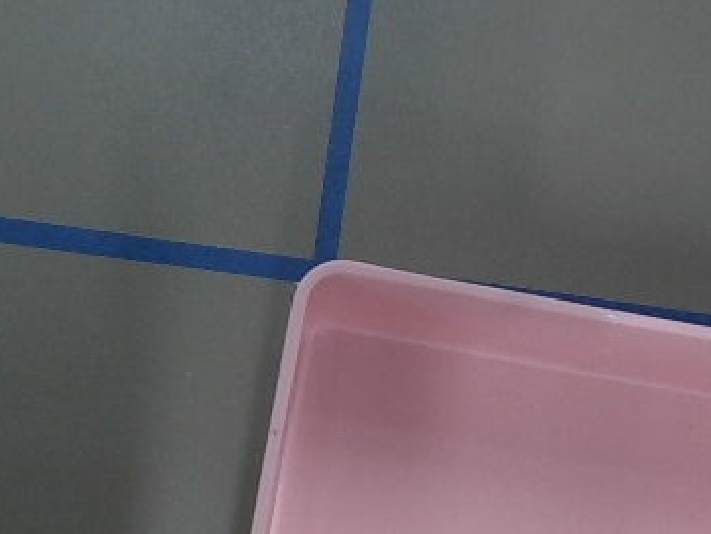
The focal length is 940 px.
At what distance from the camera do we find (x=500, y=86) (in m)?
0.409

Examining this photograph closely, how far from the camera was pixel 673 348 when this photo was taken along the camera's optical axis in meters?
0.321

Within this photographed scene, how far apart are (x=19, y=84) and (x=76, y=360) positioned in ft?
0.384

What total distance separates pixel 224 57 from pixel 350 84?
5.4 cm

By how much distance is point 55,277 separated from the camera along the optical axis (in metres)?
0.376

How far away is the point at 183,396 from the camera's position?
37.5 centimetres

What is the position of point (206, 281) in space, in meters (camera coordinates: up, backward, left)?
(-0.006, -0.382, 0.061)

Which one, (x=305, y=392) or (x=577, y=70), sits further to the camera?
(x=577, y=70)

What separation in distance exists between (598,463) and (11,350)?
0.798ft

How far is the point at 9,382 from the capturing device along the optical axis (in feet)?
1.207

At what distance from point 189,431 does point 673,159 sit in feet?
0.771

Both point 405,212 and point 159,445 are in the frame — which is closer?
point 159,445

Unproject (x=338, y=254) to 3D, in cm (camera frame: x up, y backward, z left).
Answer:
(0.5, -39.1, 0.7)

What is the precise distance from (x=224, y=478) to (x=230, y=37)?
183mm

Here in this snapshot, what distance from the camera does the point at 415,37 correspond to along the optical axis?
16.04 inches

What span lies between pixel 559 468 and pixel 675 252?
105 mm

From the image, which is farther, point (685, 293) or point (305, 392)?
point (685, 293)

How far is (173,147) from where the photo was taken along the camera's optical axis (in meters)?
0.389

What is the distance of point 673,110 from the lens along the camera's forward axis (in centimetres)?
41.7

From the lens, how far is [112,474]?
367 millimetres

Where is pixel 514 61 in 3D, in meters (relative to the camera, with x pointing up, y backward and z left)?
(0.088, -0.411, -0.068)
